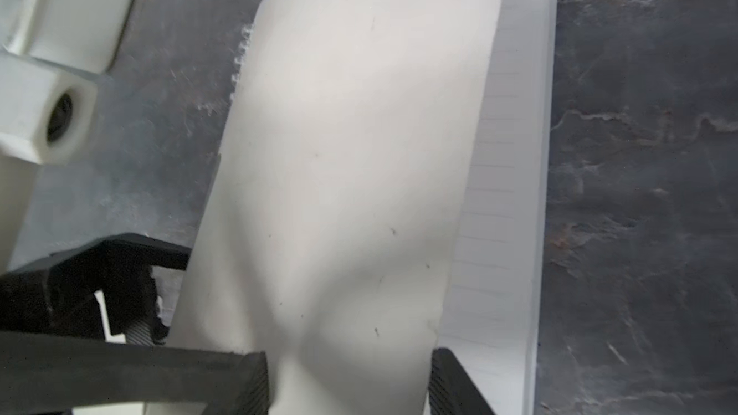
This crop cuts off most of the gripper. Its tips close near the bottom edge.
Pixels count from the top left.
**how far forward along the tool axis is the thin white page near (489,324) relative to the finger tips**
About 3.7 cm.

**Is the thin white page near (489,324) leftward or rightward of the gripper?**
Right.

